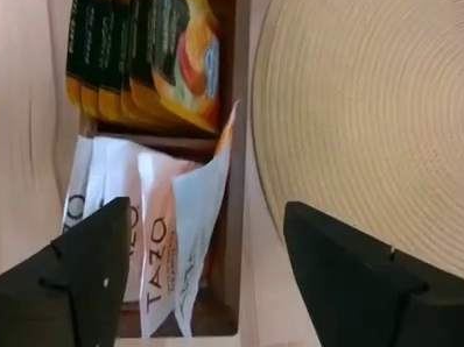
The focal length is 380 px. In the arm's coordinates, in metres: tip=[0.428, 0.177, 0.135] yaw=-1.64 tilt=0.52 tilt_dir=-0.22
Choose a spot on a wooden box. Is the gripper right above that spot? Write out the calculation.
Wooden box: pixel (190, 146)
Going straight down, the gripper lands at: (197, 215)
Gap right in the image ≈ 0.001 m
Gap up in the image ≈ 0.032 m
Image right, in the arm's axes = (cos(yaw), sin(yaw)) = (cos(-1.64), sin(-1.64)) = (-0.069, -0.998)
Image up, in the arm's axes = (-sin(yaw), cos(yaw)) = (0.998, -0.069)
Move = gap right × image right + gap up × image up = 0.001 × (-0.069, -0.998) + 0.032 × (0.998, -0.069) = (0.032, -0.003) m
Goal = tip + move = (0.428, 0.177) + (0.032, -0.003) = (0.460, 0.174) m
Distance to move = √(0.032² + (-0.003)²) = 0.032 m
Lined up (within 0.02 m)? 0.032 ≥ 0.02, so no
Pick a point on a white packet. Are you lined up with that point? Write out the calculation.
White packet: pixel (159, 165)
Going straight down, the gripper lands at: (197, 215)
Gap right in the image ≈ -0.014 m
Gap up in the image ≈ 0.020 m
Image right, in the arm's axes = (cos(yaw), sin(yaw)) = (cos(-1.64), sin(-1.64)) = (-0.069, -0.998)
Image up, in the arm's axes = (-sin(yaw), cos(yaw)) = (0.998, -0.069)
Move = gap right × image right + gap up × image up = -0.014 × (-0.069, -0.998) + 0.020 × (0.998, -0.069) = (0.021, 0.013) m
Goal = tip + move = (0.428, 0.177) + (0.021, 0.013) = (0.449, 0.190) m
Distance to move = √(0.021² + 0.013²) = 0.025 m
Lined up (within 0.02 m)? 0.025 ≥ 0.02, so no
